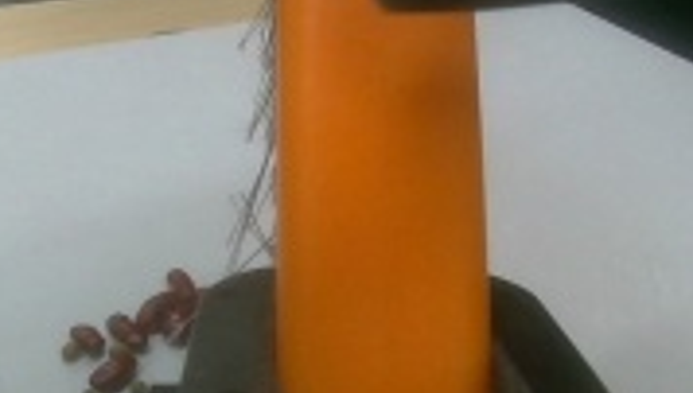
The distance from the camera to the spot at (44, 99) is 0.35m.
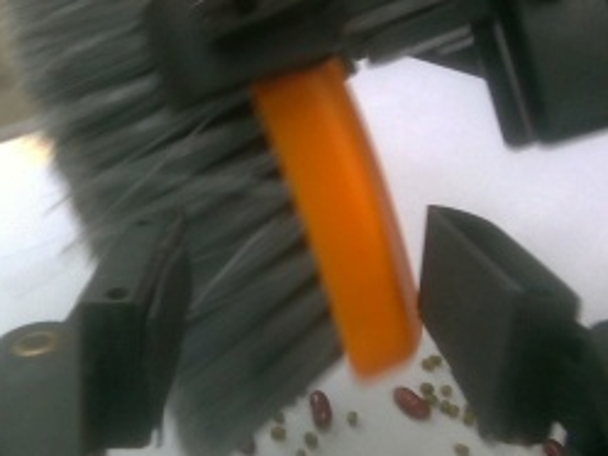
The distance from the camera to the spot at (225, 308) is 0.13m.
